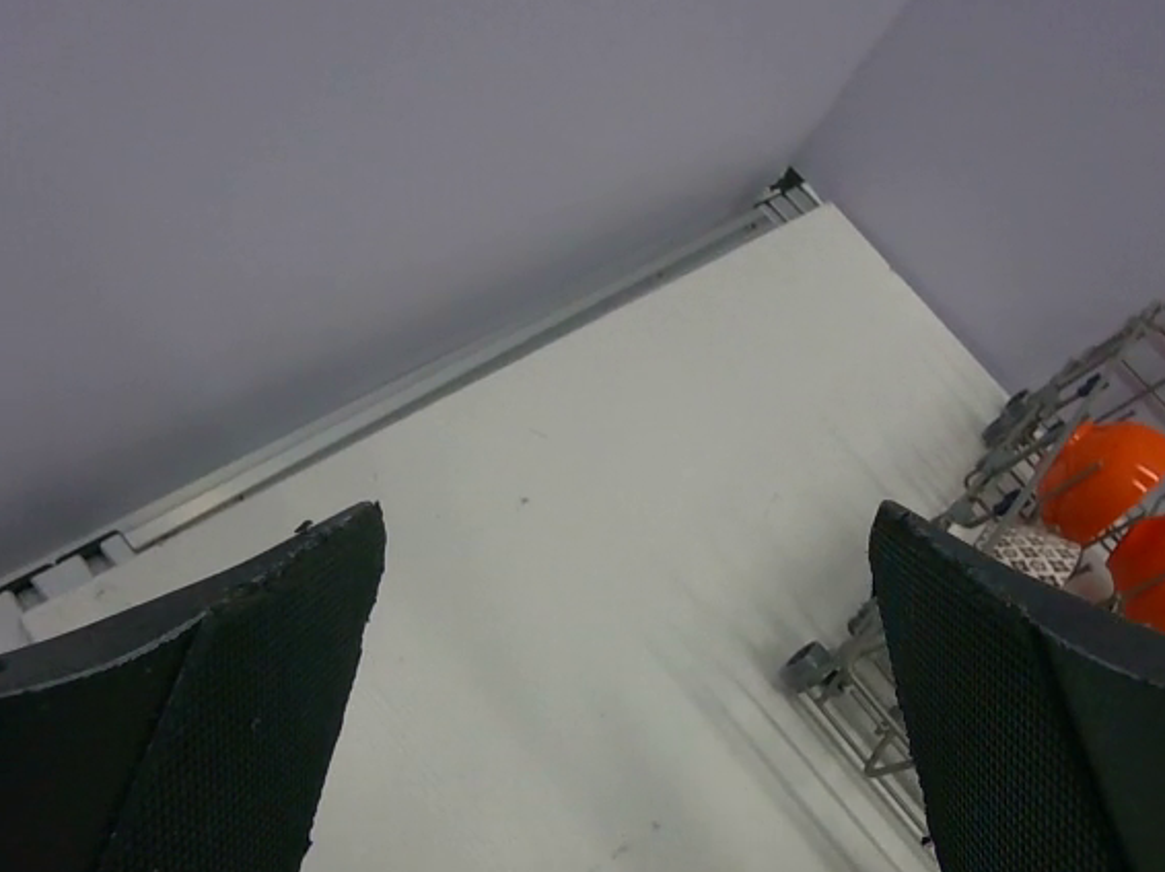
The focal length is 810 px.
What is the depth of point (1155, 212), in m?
0.619
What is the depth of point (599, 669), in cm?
44.7
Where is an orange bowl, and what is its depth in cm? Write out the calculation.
Pixel: (1102, 471)
Endpoints: (1068, 441), (1134, 506)
Size in the image = √((1134 − 1068)² + (506 − 441)²) = 93 px
True size ≈ 6.1 cm
Distance from the camera = focal length × true size ÷ size in the image = 810 × 6.1 ÷ 93 = 53.1 cm
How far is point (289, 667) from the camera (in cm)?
11.0
